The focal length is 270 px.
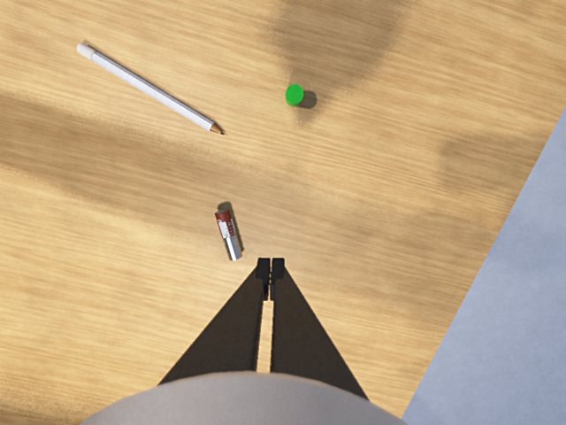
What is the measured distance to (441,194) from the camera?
0.259m

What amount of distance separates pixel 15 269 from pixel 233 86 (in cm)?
29.7

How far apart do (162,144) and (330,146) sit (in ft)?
0.508

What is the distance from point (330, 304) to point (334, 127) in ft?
0.611

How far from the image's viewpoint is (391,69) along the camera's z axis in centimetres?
22.8

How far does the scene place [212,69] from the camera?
0.743 feet

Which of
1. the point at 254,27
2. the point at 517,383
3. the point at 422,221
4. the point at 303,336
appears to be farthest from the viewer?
the point at 517,383

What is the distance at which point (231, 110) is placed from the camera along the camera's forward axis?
0.236 meters

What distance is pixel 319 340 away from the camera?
84mm

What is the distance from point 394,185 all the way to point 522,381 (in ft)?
5.630

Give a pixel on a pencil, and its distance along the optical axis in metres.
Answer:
(147, 88), 0.223 metres

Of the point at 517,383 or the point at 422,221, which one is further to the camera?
the point at 517,383

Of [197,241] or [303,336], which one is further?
[197,241]

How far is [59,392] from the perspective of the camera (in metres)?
0.327

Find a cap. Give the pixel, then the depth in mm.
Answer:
(294,95), 209 mm

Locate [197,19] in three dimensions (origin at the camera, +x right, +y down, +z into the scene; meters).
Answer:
(-0.070, -0.157, 0.216)

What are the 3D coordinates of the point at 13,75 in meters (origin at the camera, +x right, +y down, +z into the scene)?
(-0.230, -0.117, 0.227)

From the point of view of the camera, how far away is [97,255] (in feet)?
0.902

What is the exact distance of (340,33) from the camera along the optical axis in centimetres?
22.0

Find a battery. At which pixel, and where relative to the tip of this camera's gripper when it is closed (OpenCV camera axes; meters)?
(228, 235), offset (-0.046, -0.006, 0.113)
